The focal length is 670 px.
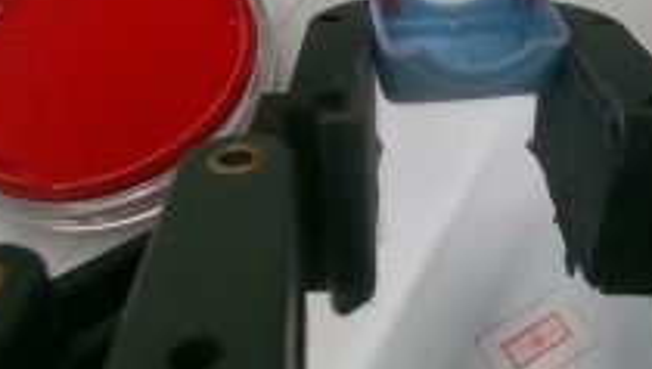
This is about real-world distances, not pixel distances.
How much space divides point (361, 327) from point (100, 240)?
0.061 meters

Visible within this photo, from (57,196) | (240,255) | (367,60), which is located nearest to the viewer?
(240,255)

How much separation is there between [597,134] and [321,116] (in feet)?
0.113

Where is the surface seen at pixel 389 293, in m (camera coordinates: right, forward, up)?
(0.014, 0.143, -0.023)

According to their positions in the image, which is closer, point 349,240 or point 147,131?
point 349,240

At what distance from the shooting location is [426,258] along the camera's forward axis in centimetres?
14.5

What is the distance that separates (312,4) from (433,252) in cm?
7.7

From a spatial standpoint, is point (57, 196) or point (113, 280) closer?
point (113, 280)

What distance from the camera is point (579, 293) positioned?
138mm

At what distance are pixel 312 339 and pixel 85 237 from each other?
5.6 centimetres

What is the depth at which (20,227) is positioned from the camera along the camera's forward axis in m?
0.161

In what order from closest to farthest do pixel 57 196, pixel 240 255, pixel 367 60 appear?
pixel 240 255 → pixel 367 60 → pixel 57 196

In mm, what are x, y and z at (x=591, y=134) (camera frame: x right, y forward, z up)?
(34, 82, 6)

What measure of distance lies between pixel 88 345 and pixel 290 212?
2.4 cm

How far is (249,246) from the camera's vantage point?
66 mm

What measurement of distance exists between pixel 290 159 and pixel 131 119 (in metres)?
0.086

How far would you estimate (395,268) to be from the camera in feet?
0.477

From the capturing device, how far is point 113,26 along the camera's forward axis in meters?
0.167

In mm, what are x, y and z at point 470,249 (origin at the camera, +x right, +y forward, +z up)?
(32, 145, -14)

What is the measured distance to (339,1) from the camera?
0.180 meters

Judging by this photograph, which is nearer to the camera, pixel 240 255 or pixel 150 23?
pixel 240 255

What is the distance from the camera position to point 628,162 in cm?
7.7

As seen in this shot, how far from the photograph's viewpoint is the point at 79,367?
0.067 m
